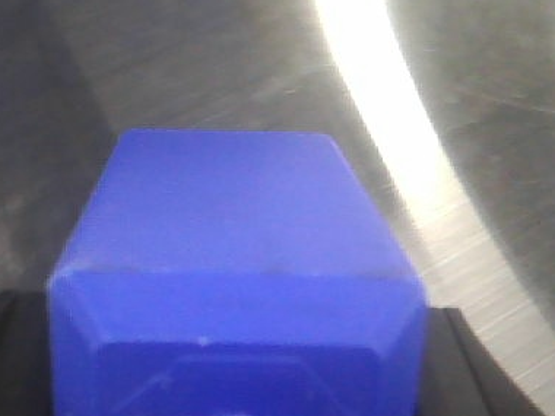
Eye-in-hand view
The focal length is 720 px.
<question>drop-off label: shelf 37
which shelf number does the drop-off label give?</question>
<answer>shelf 37</answer>
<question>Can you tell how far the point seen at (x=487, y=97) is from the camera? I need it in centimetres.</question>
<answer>Around 32.6 centimetres.</answer>
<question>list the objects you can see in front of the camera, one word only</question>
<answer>block</answer>
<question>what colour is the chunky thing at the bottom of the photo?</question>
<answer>bright blue</answer>
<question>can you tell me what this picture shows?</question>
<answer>a blue blocky object sits close to the camera in front of a scuffed grey metallic-looking surface with a bright streak of light across it.</answer>
